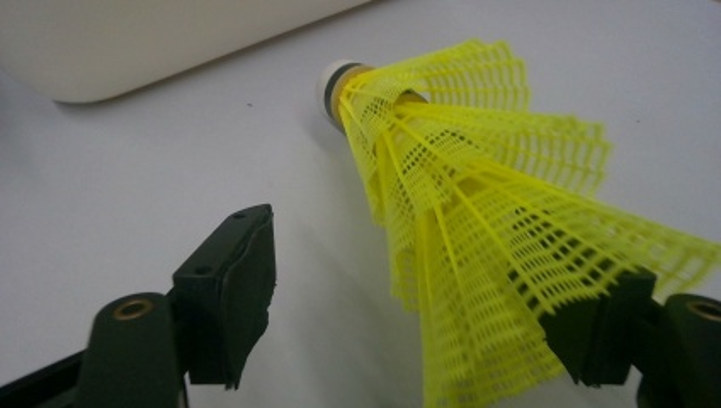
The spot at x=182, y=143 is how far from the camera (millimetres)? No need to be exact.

159 millimeters

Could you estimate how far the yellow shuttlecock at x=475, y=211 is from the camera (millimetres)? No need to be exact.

73 millimeters

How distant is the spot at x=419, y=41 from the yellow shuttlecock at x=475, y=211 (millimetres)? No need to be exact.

157 millimeters

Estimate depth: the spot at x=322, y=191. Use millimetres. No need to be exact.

142 millimeters

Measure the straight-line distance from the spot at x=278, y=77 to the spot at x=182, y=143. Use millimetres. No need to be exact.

57 millimeters

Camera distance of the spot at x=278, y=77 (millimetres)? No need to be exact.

184 millimeters

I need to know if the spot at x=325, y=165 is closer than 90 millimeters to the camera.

no

